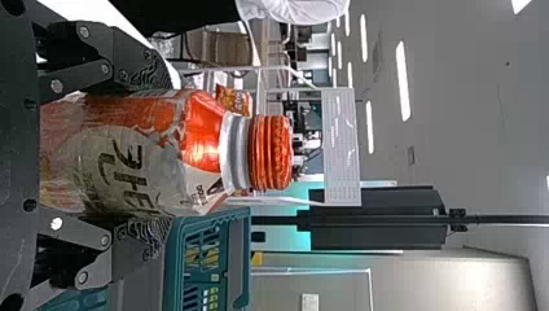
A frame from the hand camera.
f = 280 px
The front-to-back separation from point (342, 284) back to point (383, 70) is 10.4 ft.
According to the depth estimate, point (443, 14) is 10.5 ft from the camera.
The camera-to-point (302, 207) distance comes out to 7.2 ft.
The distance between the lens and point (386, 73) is 16.9 ft.
